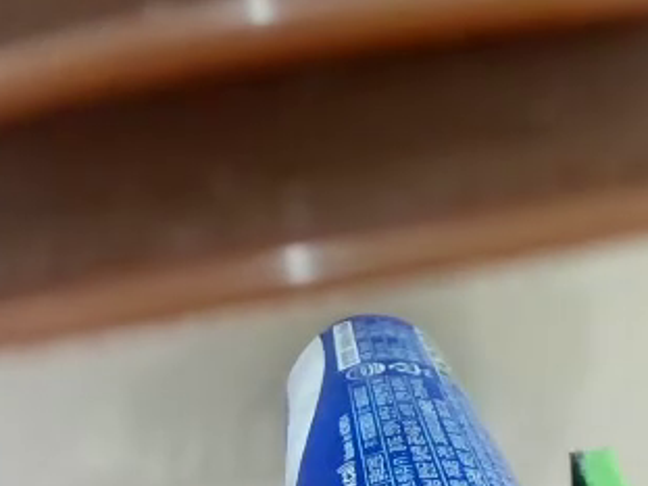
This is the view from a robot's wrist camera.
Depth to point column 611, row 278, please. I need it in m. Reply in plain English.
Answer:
The distance between the lens and point column 611, row 278 is 0.229 metres.
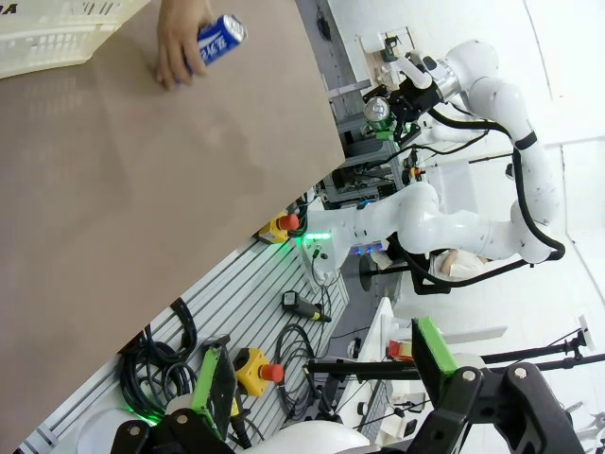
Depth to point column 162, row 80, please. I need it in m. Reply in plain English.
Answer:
The distance between the lens and point column 162, row 80 is 0.426 metres.
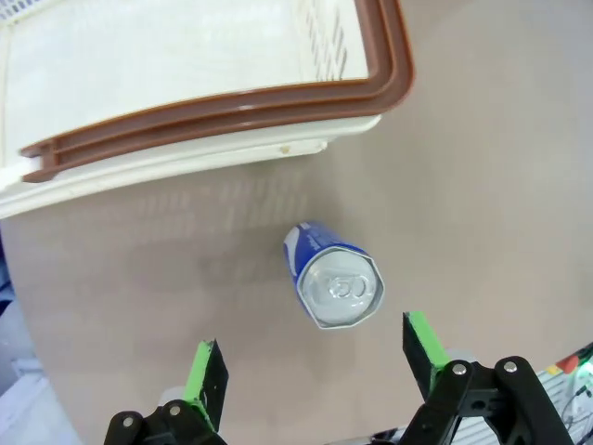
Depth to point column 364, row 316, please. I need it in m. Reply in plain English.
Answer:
The distance between the lens and point column 364, row 316 is 0.196 metres.
